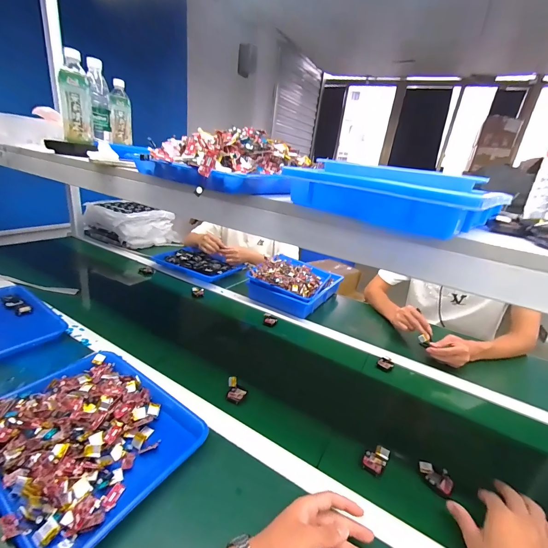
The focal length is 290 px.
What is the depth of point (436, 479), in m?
0.489
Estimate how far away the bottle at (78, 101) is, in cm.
70.4
